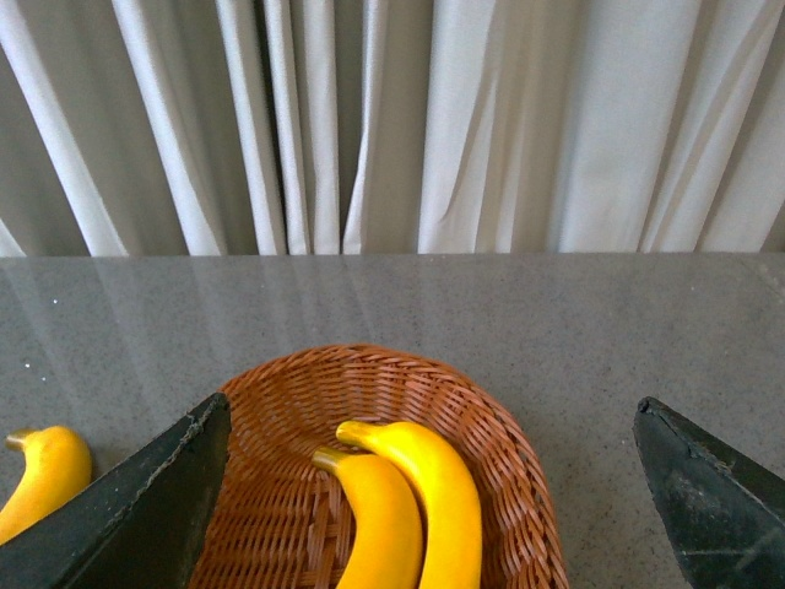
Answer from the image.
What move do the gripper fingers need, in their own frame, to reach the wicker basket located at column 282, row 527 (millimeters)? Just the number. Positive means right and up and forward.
[-80, -218, 124]
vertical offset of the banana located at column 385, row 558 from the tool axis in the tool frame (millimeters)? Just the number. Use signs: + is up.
-173
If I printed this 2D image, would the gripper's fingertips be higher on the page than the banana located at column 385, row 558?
yes
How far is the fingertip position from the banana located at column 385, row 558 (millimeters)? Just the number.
189
